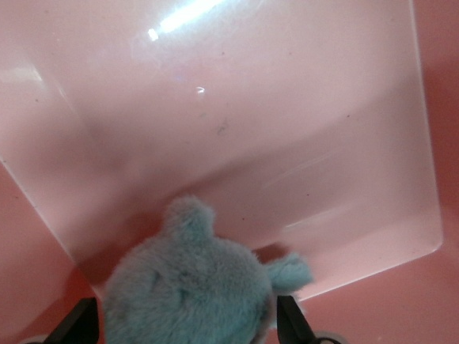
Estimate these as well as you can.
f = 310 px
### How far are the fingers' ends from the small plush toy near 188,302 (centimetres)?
3.0cm.

